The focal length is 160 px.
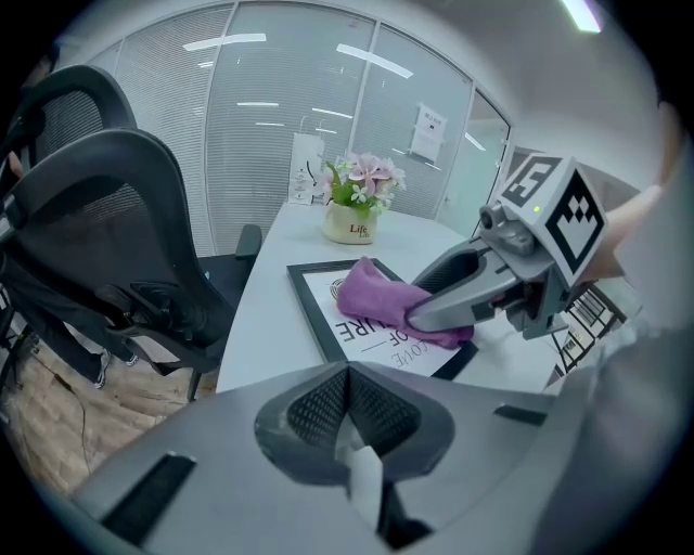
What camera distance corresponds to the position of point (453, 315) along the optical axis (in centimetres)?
12.3

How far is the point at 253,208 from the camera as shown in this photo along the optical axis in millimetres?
1193

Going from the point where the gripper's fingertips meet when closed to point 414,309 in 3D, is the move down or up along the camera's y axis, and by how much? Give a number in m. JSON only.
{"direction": "up", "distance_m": 0.024}

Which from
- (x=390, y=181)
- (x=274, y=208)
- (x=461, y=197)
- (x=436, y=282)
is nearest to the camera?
(x=436, y=282)

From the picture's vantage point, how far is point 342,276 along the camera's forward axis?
0.226m

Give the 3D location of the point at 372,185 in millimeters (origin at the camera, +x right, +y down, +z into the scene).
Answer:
(47, -171, 272)

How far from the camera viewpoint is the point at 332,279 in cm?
21.7

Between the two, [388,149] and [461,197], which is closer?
[388,149]

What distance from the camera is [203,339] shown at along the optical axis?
392mm

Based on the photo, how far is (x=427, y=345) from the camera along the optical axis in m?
0.151

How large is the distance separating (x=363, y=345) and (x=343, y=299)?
0.046 metres

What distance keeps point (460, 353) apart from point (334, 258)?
0.759 feet

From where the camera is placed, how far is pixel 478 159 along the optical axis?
141.5cm

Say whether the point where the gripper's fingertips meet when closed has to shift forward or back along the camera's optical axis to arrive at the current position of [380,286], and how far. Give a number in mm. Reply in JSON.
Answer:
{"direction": "forward", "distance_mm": 44}

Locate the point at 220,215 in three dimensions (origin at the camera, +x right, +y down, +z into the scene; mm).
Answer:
(-1068, -546, 1133)

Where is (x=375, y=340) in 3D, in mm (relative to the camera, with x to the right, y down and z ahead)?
(27, 58, 147)

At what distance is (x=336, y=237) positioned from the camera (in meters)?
0.342

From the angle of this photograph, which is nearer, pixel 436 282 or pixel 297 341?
pixel 297 341

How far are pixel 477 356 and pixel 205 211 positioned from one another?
1750 millimetres

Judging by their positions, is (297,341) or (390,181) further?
(390,181)

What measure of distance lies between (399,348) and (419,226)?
730 millimetres

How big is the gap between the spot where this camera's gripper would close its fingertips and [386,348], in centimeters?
4.3

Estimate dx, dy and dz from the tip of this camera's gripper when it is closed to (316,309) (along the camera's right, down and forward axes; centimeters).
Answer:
(-3.8, -2.3, 4.9)

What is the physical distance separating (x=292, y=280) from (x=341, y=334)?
0.089 m

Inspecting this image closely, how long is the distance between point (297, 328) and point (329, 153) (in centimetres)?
139.1

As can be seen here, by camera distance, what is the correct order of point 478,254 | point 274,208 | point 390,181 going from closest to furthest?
1. point 478,254
2. point 390,181
3. point 274,208

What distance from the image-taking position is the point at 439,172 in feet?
4.436
